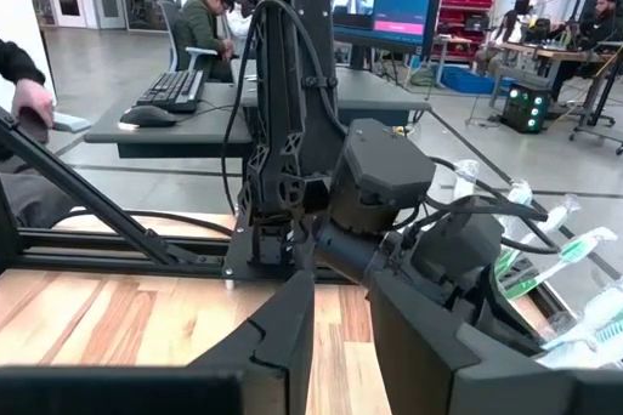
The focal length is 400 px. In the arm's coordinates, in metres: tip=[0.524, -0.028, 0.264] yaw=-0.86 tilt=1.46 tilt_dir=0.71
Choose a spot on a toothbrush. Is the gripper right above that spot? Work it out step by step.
Toothbrush: at (581, 246)
Spot straight below the gripper: below the picture
Error right in the picture ≈ 0.249 m
Error up in the picture ≈ 0.224 m
Picture right, in the arm's axes = (cos(yaw), sin(yaw)) = (cos(-0.86), sin(-0.86)) = (0.652, -0.758)
Picture up, in the arm's axes = (-sin(yaw), cos(yaw)) = (0.758, 0.652)
Move = error right × picture right + error up × picture up = 0.249 × (0.652, -0.758) + 0.224 × (0.758, 0.652) = (0.332, -0.043) m
Goal = tip + move = (0.524, -0.028) + (0.332, -0.043) = (0.856, -0.071) m
Distance to move = √(0.332² + (-0.043)²) = 0.335 m
Lined up (within 0.02 m)? 0.335 ≥ 0.02, so no
